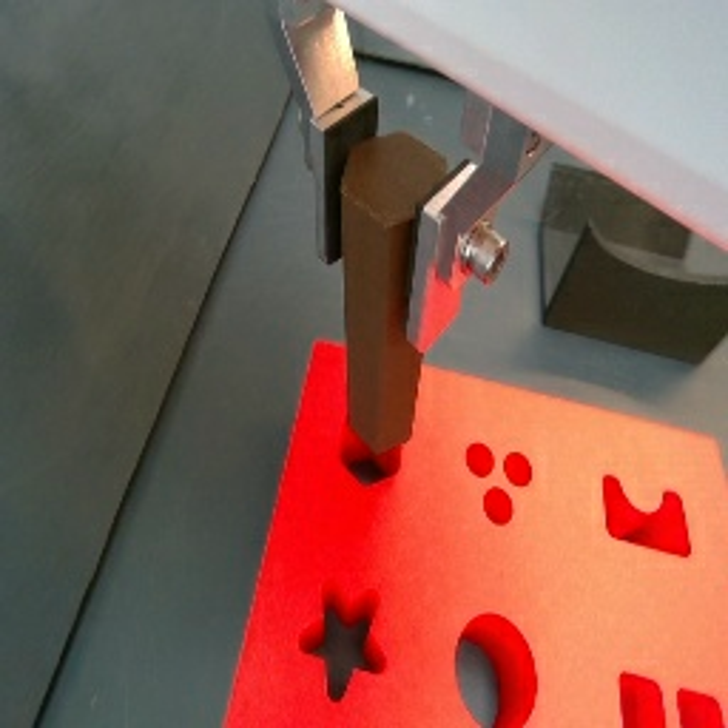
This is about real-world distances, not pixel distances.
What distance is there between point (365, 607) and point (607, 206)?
0.312 m

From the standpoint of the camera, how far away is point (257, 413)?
0.962ft

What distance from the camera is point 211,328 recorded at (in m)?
0.322

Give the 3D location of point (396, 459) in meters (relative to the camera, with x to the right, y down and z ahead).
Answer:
(0.022, 0.037, 0.238)

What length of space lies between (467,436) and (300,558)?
0.325ft

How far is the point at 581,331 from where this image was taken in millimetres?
330

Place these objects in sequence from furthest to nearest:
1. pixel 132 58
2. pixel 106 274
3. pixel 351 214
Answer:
pixel 132 58, pixel 106 274, pixel 351 214

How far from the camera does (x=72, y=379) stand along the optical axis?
9.62 inches

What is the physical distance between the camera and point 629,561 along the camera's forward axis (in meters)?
0.213

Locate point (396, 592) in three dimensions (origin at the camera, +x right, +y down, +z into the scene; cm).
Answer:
(1.9, 7.7, 20.2)

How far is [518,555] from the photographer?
21.1cm

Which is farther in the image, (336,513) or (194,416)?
(194,416)

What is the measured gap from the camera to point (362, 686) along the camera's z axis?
0.605 feet

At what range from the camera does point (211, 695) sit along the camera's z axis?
0.224 metres

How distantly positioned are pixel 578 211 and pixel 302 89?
315 mm

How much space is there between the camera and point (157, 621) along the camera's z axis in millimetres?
237

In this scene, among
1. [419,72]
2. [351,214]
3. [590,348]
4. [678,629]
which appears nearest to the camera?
[351,214]

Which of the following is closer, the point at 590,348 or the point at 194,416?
the point at 194,416

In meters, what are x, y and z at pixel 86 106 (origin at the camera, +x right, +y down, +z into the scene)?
(-0.165, -0.120, 0.271)

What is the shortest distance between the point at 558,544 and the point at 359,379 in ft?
0.401

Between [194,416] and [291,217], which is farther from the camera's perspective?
[291,217]

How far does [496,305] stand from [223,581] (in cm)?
24.1

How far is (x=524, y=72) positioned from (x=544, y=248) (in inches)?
12.65
